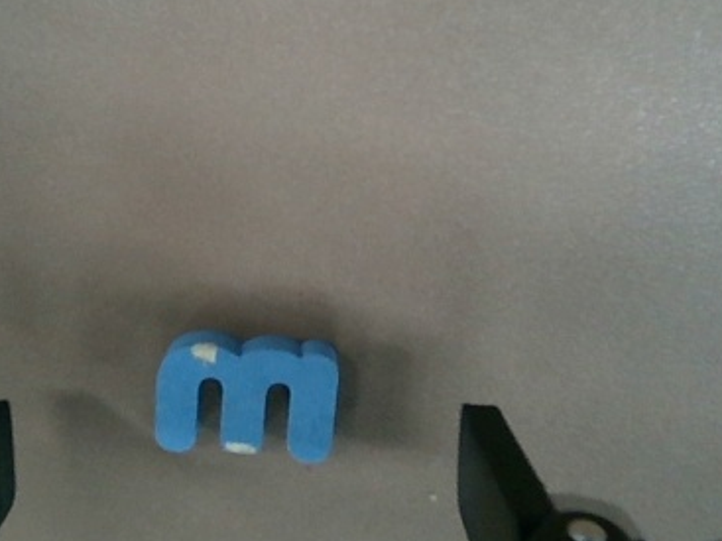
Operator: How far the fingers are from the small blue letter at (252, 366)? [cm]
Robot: It measures 2.6 cm.
